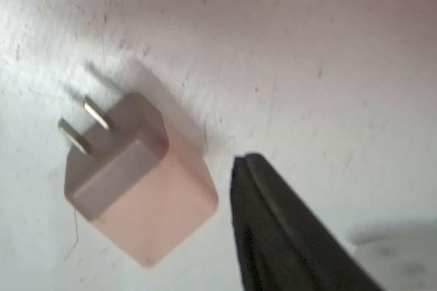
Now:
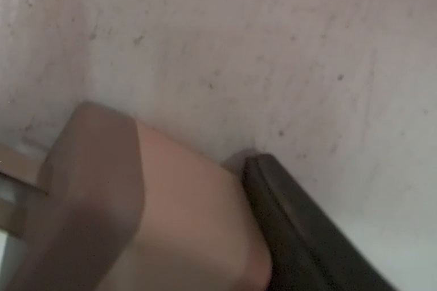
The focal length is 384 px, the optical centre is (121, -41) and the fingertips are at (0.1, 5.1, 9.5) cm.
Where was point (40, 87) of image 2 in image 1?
[89, 70]
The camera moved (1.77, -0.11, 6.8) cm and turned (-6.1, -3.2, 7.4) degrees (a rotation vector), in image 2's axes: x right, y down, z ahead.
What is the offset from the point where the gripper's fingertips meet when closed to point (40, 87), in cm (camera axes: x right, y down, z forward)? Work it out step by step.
Same point in image 1: (89, 70)
Lens distortion: small
Without the rotation = (89, 70) rotated by (6.1, 3.2, -7.4) degrees = (123, 28)
Parallax in x = 123 − 40 = 83 px
Pixels from centre = 123 − 121 = 2 px
Depth = (focal length × move right − pixels from centre × move ahead) ÷ parallax = (384 × 1.77 − 2 × 6.8) ÷ 83 = (679.68 − 13.6) ÷ 83 = 666.08 ÷ 83 = 8.0 cm
Right of the camera ≈ -1.7 cm
Down from the camera ≈ 2.5 cm
Offset = (right, down, depth) − fingertips = (-1.7, 2.5, 8.0) − (0.1, 5.1, 9.5) = (-1.8, -2.6, -1.5) cm
Would the fingertips close on that exact spot? no
